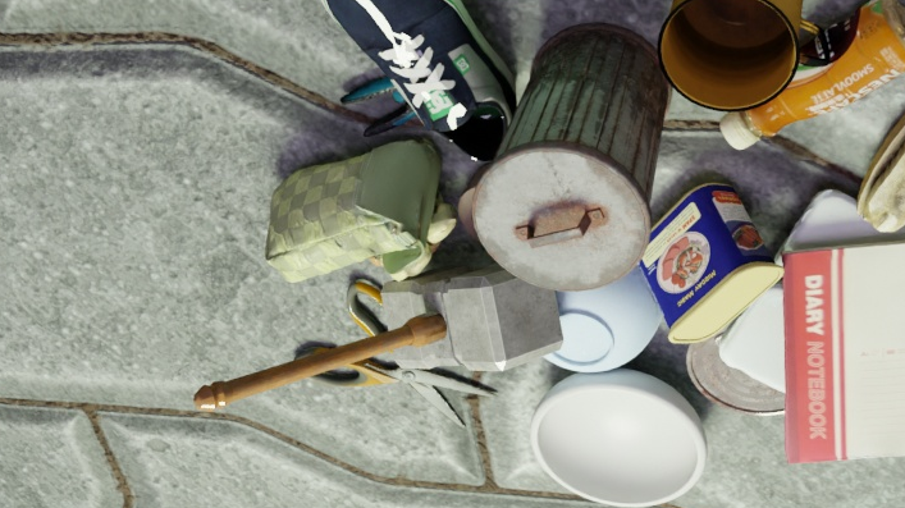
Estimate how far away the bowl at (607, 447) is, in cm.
118.3
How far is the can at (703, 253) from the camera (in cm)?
101.4
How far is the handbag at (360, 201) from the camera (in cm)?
107.7
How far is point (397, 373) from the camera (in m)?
1.236
